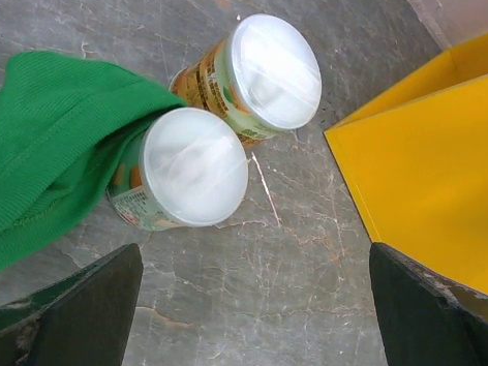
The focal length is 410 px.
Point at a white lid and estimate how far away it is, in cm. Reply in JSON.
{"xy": [192, 160], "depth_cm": 22.5}
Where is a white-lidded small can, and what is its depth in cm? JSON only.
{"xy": [258, 80], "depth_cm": 24.3}
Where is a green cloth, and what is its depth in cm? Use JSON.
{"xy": [20, 159], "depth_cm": 19.7}
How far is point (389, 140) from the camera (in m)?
0.361
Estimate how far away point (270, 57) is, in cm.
25.1
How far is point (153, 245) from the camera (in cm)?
27.7
